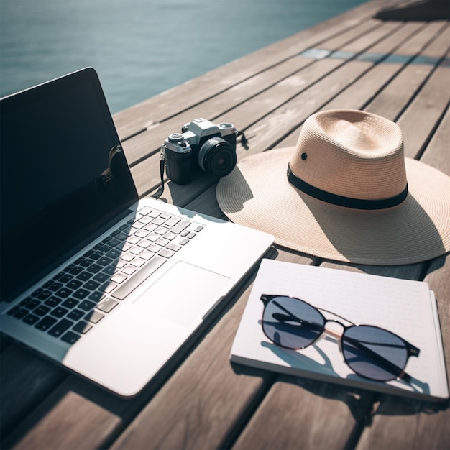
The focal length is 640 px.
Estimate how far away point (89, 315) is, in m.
0.67
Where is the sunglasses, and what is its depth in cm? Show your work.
Position in the image: (352, 342)
Edges: (263, 312), (405, 364)
Span in pixels = √((405 - 263)² + (364 - 312)²) = 151 px
True span ≈ 15.3 cm
Distance from the camera = focal length · true span / span in pixels = 640 · 15.3 / 151 = 64.8 cm
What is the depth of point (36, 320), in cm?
66.3
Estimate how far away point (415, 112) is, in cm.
120.9
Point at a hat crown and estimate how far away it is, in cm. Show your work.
Position in the image: (351, 155)
Edges: (297, 144), (404, 167)
Span in pixels = √((404 - 297)² + (167 - 144)²) = 109 px
True span ≈ 14.3 cm
Distance from the camera = focal length · true span / span in pixels = 640 · 14.3 / 109 = 84.0 cm
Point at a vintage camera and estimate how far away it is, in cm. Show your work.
Position in the image: (200, 150)
Edges: (165, 162), (236, 137)
Span in pixels = √((236 - 165)² + (162 - 137)²) = 75 px
True span ≈ 10.6 cm
Distance from the camera = focal length · true span / span in pixels = 640 · 10.6 / 75 = 90.5 cm
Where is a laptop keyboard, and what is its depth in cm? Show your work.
Position in the image: (105, 275)
Edges: (30, 325), (184, 219)
Span in pixels = √((184 - 30)² + (325 - 219)²) = 187 px
True span ≈ 20.8 cm
Distance from the camera = focal length · true span / span in pixels = 640 · 20.8 / 187 = 71.2 cm
